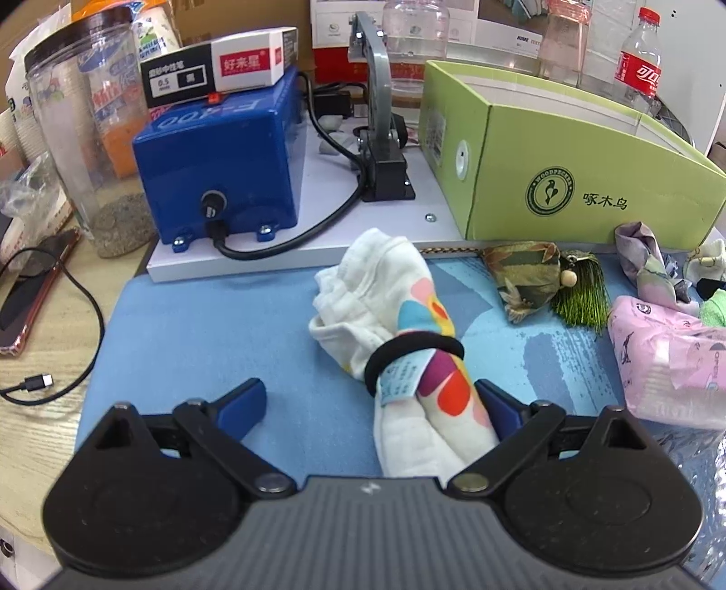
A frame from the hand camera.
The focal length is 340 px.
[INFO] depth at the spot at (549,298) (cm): 17
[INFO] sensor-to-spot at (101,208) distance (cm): 19
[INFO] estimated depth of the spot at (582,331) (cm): 18
